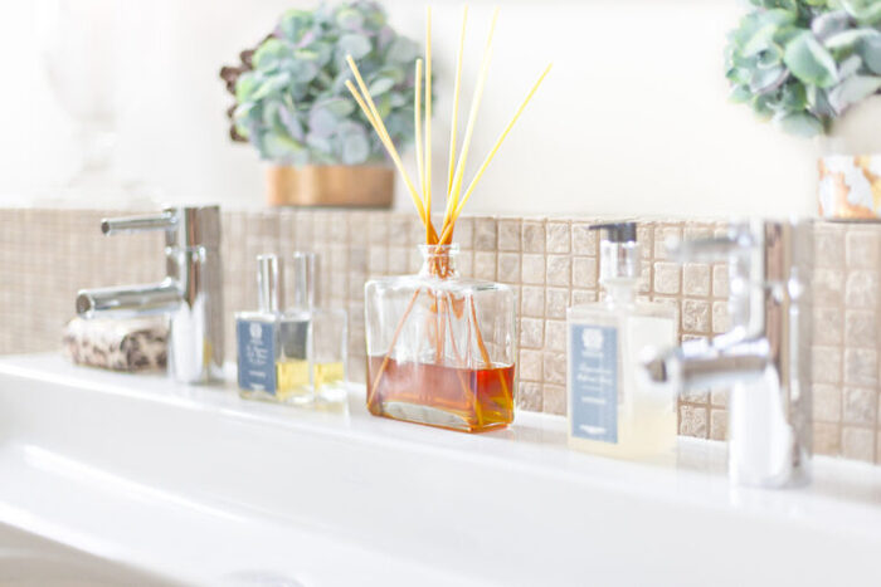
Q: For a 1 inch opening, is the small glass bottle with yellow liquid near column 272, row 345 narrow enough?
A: no
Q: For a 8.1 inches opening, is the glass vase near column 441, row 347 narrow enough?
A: yes
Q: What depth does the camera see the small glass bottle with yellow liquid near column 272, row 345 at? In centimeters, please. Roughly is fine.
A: I'd say 132 centimeters.
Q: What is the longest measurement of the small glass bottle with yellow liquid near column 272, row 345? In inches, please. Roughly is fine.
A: around 5 inches
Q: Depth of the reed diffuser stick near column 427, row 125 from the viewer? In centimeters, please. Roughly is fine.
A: It's about 124 centimeters away.
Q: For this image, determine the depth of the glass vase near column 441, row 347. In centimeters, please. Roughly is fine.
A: 122 centimeters from the camera.
